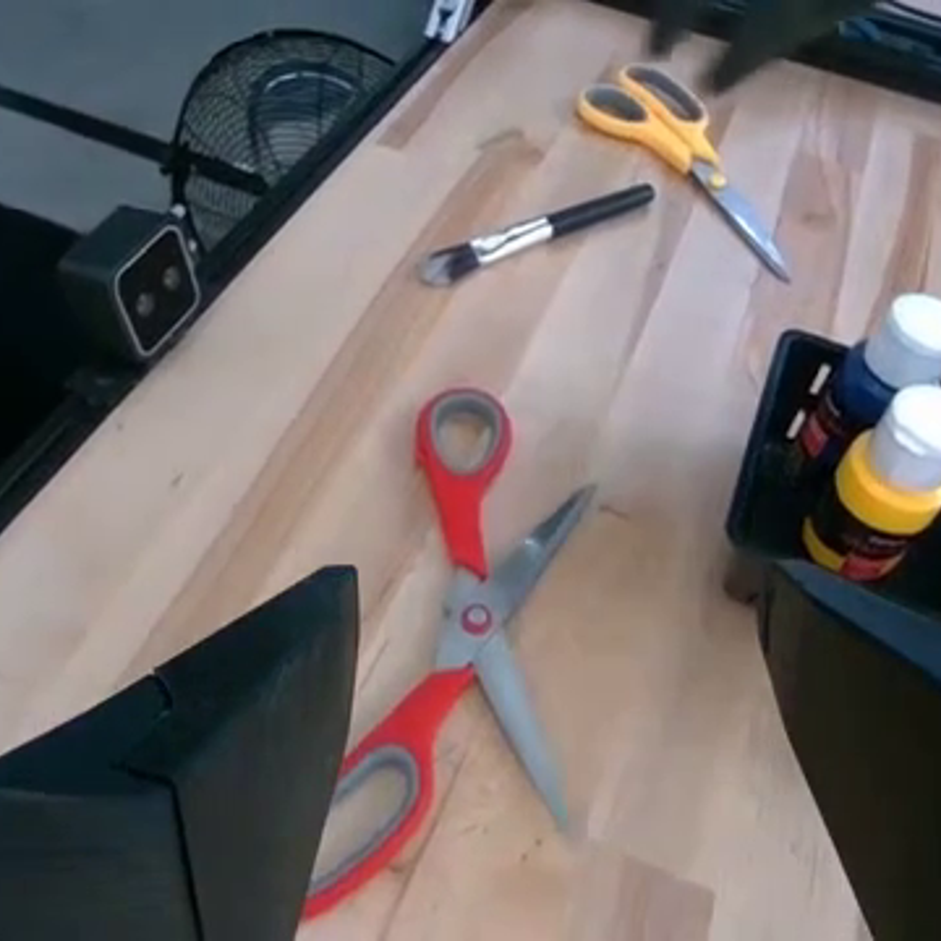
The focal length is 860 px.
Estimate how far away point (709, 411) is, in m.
0.380
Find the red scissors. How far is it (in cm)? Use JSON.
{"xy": [490, 592], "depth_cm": 31.0}
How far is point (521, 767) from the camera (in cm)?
27.7
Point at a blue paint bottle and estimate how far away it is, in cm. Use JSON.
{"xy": [903, 356], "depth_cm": 27.7}
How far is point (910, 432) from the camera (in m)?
0.248
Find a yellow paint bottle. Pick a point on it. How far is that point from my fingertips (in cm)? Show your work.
Where the fingertips would meet: at (580, 612), depth ≈ 10.9 cm
Yellow paint bottle: at (884, 497), depth ≈ 26.0 cm
Forward = object depth - fingertip depth = 26.0 - 10.9 = 15.1 cm
Right of the fingertips ≈ 10.8 cm
Down from the fingertips ≈ -0.9 cm
Distance = sqrt(forward^2 + right^2 + down^2) = sqrt(15.1^2 + 10.8^2 + (-0.9)^2) = 18.6 cm
